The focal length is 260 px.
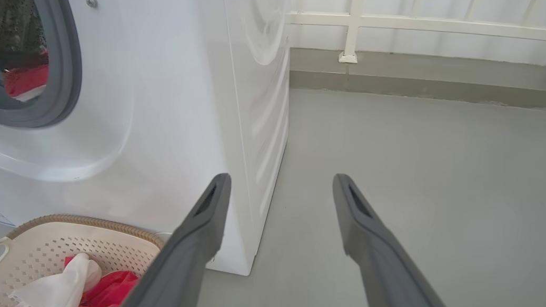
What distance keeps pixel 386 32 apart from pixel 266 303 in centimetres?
116.2

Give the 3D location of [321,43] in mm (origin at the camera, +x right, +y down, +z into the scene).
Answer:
(218, -498, 1181)

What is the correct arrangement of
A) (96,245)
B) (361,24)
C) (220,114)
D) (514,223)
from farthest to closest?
(361,24) > (514,223) > (96,245) > (220,114)

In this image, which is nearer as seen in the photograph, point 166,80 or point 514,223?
point 166,80

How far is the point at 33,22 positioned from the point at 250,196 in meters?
0.64

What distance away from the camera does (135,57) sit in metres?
0.22

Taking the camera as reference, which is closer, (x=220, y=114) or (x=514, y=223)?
(x=220, y=114)

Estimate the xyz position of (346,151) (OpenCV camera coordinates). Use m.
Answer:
(0.224, -0.004, 0.787)

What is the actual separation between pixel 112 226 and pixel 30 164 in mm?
156

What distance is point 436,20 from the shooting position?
38.34 inches

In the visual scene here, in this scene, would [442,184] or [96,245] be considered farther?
[442,184]

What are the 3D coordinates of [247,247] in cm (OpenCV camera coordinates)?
(-4.3, 15.5, 41.7)

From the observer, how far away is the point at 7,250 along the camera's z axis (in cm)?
39.3

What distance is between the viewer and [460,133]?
0.84 metres

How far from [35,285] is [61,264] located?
0.06 meters

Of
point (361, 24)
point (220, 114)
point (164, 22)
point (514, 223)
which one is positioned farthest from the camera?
point (361, 24)

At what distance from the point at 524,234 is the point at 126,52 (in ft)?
2.63

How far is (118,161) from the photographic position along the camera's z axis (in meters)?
0.31

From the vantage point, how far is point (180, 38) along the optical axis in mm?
200

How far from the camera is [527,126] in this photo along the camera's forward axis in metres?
0.86

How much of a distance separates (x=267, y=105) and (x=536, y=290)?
60.7 centimetres

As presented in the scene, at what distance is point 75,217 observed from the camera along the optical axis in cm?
41.5

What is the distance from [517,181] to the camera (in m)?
0.67
